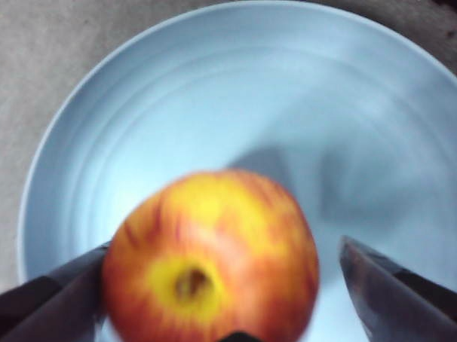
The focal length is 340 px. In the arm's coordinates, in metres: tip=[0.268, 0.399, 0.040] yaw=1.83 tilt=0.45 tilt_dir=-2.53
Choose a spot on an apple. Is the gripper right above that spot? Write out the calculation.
Apple: at (210, 275)
Spot straight below the gripper: (233, 245)
Gap right in the image ~ 0.002 m
Gap up in the image ~ -0.001 m
Image right, in the arm's axes = (cos(yaw), sin(yaw)) = (cos(1.83), sin(1.83)) = (-0.256, 0.967)
Image up, in the arm's axes = (-sin(yaw), cos(yaw)) = (-0.967, -0.256)
Move = gap right * image right + gap up * image up = 0.002 * (-0.256, 0.967) + (-0.001) * (-0.967, -0.256) = (0.000, 0.002) m
Target = tip + move = (0.268, 0.399) + (0.000, 0.002) = (0.268, 0.401) m
Distance to move = sqrt(0.000**2 + 0.002**2) = 0.002 m
Lined up (within 0.02 m)? 0.002 < 0.02, so yes
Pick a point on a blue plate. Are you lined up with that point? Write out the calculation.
Blue plate: at (213, 90)
Spot straight below the gripper: (233, 245)
Gap right in the image ~ -0.011 m
Gap up in the image ~ 0.067 m
Image right, in the arm's axes = (cos(yaw), sin(yaw)) = (cos(1.83), sin(1.83)) = (-0.256, 0.967)
Image up, in the arm's axes = (-sin(yaw), cos(yaw)) = (-0.967, -0.256)
Move = gap right * image right + gap up * image up = -0.011 * (-0.256, 0.967) + 0.067 * (-0.967, -0.256) = (-0.062, -0.028) m
Target = tip + move = (0.268, 0.399) + (-0.062, -0.028) = (0.206, 0.371) m
Distance to move = sqrt((-0.062)**2 + (-0.028)**2) = 0.068 m
Lined up (within 0.02 m)? 0.068 >= 0.02, so no
